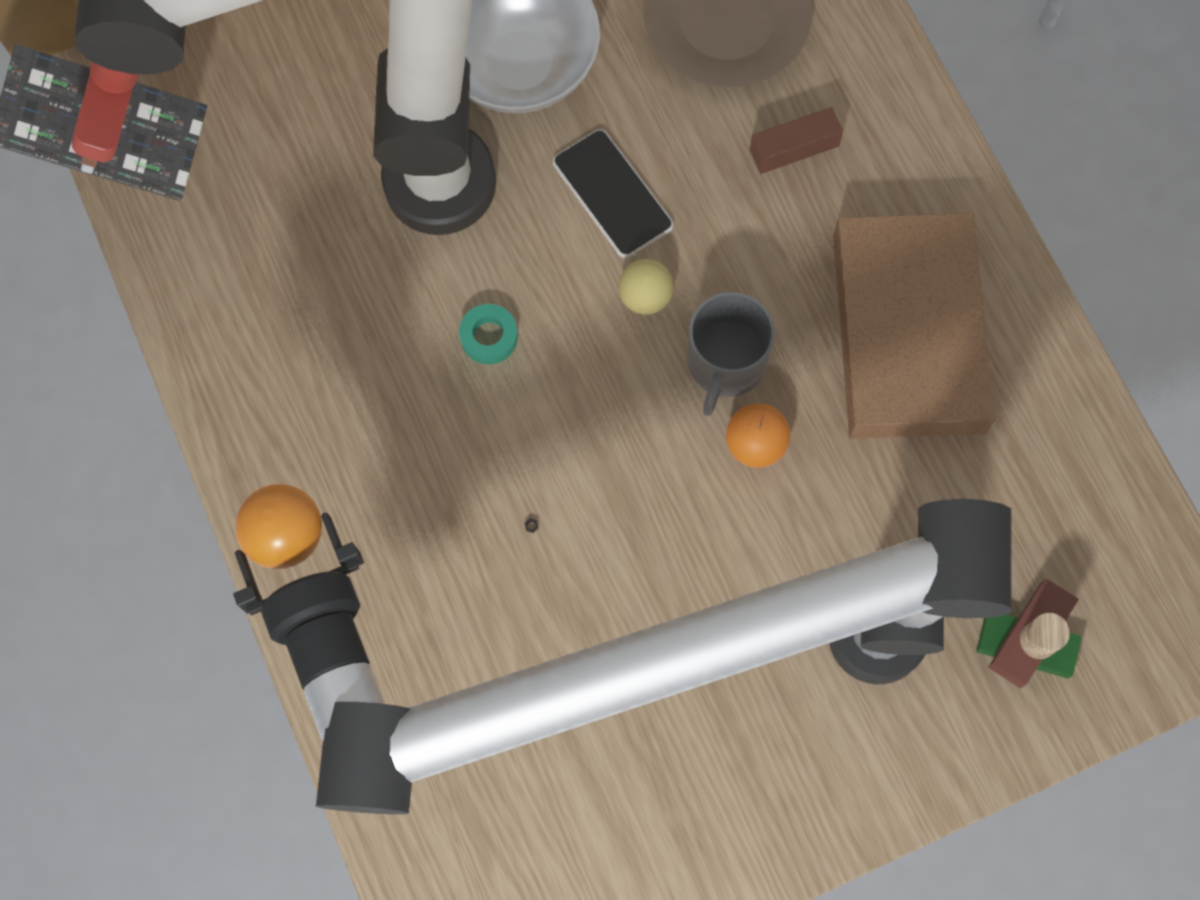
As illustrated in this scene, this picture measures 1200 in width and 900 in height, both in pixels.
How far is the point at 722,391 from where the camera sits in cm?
173.4

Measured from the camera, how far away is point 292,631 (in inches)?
53.38

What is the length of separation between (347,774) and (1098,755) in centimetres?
75.7

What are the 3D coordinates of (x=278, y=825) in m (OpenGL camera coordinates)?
(-0.486, -0.567, -2.568)

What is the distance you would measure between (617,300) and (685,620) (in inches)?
21.30

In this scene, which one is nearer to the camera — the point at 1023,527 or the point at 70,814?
the point at 1023,527

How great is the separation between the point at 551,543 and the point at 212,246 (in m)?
0.49

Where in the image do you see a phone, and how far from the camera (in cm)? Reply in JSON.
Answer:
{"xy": [613, 193], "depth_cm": 180.6}

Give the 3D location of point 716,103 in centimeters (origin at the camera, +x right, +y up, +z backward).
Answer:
(12.6, 37.6, -184.3)

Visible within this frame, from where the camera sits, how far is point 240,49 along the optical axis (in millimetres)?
1871

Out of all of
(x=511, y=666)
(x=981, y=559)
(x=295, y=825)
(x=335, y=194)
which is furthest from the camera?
(x=295, y=825)

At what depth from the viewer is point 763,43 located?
1858 millimetres

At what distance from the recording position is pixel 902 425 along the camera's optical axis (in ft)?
5.56

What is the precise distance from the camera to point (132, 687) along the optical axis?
8.630 ft

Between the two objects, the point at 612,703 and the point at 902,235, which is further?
the point at 902,235

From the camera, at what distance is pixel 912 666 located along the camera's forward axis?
1635 mm

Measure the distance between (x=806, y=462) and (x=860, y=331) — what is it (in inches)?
5.64

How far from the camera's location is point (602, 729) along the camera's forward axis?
5.435 feet
